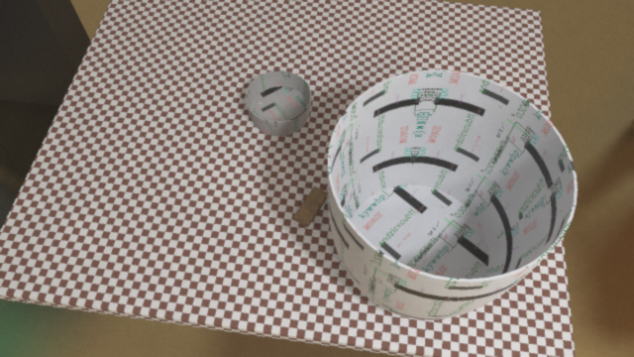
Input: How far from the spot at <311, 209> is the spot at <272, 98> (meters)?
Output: About 0.21 m.
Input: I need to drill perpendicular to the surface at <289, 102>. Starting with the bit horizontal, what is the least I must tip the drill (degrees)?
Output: About 90 deg.
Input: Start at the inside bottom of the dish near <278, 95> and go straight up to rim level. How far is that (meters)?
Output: About 0.03 m.
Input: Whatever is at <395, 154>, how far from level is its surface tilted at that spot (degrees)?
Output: About 80 deg.
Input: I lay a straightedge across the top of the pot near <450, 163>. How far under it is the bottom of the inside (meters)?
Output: About 0.22 m.
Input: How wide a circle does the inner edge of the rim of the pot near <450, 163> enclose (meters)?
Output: About 0.25 m.
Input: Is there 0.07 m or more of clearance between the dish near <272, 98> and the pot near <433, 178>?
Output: Yes.
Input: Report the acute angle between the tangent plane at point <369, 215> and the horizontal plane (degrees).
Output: About 0 deg.
